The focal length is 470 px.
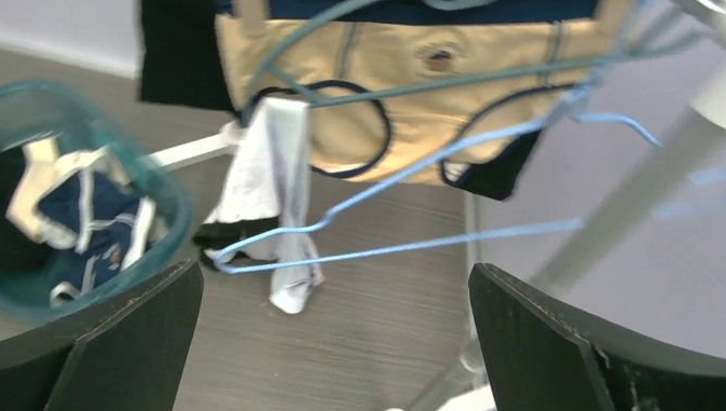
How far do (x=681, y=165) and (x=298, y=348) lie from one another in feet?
1.67

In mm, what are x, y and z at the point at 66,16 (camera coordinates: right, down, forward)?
(-502, -320, 765)

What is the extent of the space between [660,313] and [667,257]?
5.3cm

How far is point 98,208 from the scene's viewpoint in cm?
59.2

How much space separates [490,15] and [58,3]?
2.472 ft

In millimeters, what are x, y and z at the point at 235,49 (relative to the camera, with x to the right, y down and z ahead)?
(-98, -120, 355)

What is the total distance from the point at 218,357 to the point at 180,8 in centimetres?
41.1

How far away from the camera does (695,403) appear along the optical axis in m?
0.06

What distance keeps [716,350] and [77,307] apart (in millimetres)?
606

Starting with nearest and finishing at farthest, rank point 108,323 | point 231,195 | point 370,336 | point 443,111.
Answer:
1. point 108,323
2. point 443,111
3. point 231,195
4. point 370,336

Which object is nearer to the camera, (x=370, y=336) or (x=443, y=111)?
(x=443, y=111)

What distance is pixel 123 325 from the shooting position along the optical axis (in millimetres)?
94

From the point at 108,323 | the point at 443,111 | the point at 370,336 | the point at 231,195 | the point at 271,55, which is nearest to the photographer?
the point at 108,323

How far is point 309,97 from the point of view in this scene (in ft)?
1.28

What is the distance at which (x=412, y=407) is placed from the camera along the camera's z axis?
49.4 centimetres

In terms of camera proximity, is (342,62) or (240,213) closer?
(342,62)

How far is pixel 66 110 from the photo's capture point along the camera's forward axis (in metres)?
0.68

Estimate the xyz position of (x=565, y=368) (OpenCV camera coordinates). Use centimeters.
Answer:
(3.8, 3.0, 8.8)

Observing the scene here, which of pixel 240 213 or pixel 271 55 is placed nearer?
pixel 271 55

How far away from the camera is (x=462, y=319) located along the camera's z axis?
2.257ft

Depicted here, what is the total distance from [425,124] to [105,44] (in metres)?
0.67

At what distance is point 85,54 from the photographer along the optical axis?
2.662 ft

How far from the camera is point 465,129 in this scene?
16.39 inches
